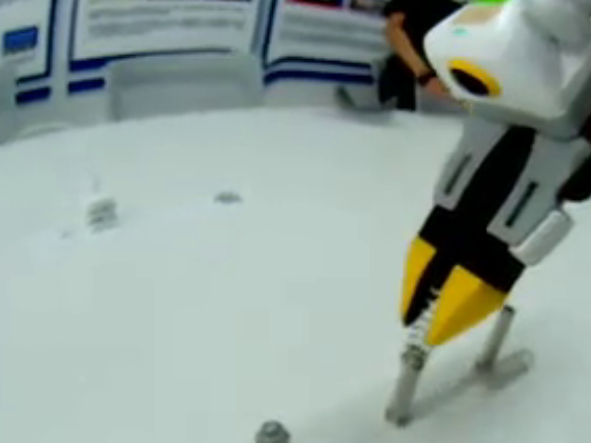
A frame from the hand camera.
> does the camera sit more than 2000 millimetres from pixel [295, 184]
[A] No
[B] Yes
[A] No
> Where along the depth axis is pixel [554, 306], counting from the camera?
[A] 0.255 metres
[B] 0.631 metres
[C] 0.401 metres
[C] 0.401 metres
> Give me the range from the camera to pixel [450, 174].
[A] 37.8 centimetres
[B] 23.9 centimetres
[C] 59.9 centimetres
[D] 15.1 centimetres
[B] 23.9 centimetres
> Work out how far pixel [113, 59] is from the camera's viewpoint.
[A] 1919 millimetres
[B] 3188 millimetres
[A] 1919 millimetres
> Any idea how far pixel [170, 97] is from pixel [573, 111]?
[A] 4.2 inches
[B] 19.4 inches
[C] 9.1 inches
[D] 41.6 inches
[D] 41.6 inches
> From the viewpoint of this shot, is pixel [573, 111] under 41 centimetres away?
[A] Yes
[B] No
[A] Yes
